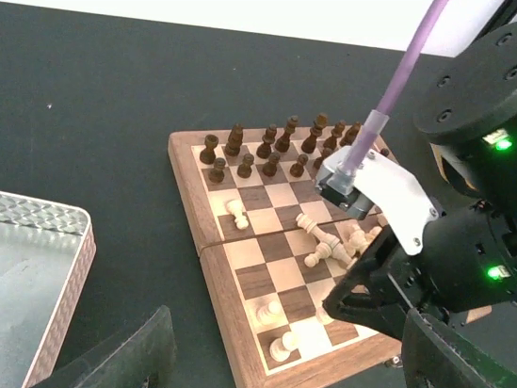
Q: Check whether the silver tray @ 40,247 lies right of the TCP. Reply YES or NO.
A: NO
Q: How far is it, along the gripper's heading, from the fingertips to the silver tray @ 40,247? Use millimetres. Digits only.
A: 187
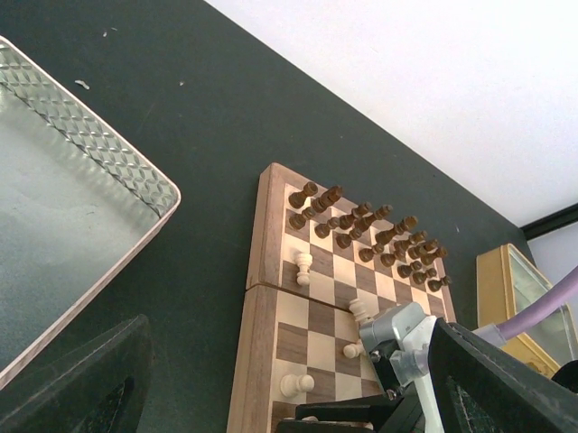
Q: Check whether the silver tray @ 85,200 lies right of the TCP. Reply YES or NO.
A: NO
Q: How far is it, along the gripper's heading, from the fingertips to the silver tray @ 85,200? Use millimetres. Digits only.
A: 172
